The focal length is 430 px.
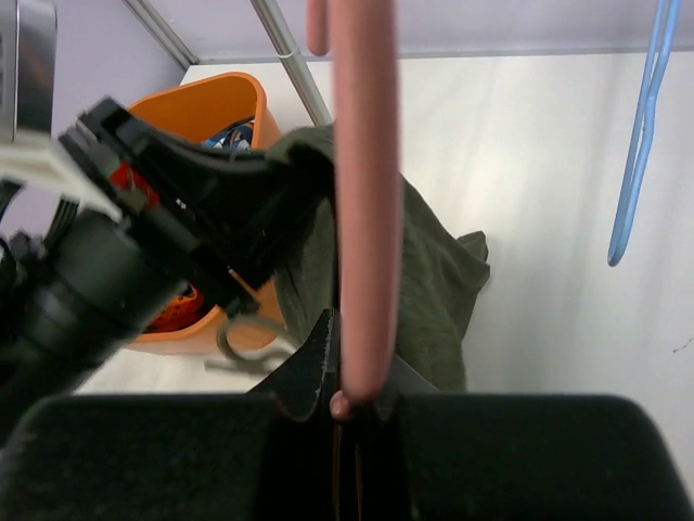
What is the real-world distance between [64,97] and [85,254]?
30.34 inches

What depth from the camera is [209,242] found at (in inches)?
7.37

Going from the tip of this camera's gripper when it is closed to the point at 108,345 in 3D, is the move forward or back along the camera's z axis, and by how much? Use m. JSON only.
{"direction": "forward", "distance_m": 0.033}

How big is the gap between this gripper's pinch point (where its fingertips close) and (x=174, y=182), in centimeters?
8.7

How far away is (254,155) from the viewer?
0.212 m

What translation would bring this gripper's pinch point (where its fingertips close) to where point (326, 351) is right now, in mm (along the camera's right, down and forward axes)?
(-4, 2, -45)

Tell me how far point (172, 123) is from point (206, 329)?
15.57 inches

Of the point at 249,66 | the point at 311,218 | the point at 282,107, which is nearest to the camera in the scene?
the point at 311,218

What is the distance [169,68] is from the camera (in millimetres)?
935

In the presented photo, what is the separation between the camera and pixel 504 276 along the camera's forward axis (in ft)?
1.728

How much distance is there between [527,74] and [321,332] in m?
0.657

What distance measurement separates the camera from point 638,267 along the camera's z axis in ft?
1.577

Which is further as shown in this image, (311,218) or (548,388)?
(548,388)

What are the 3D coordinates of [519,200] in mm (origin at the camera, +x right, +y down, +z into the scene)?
(223, -86, 559)

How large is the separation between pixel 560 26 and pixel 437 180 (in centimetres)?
28.8

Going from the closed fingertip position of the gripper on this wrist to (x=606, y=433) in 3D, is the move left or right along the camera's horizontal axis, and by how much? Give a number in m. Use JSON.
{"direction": "right", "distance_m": 0.021}

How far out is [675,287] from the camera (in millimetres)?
461

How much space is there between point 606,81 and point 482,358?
0.426 metres

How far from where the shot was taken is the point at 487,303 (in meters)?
0.520

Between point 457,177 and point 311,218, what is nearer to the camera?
point 311,218

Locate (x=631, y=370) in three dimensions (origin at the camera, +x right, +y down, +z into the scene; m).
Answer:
(0.296, 0.111, 0.444)

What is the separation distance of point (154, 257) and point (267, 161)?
0.071 metres

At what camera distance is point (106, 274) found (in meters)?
0.170

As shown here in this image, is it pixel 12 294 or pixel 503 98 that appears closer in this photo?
pixel 12 294

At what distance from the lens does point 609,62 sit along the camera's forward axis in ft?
1.952

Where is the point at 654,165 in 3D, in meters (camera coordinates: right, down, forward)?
(0.375, -0.123, 0.519)

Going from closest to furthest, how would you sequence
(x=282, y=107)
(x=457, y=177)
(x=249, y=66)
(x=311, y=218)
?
1. (x=311, y=218)
2. (x=457, y=177)
3. (x=282, y=107)
4. (x=249, y=66)
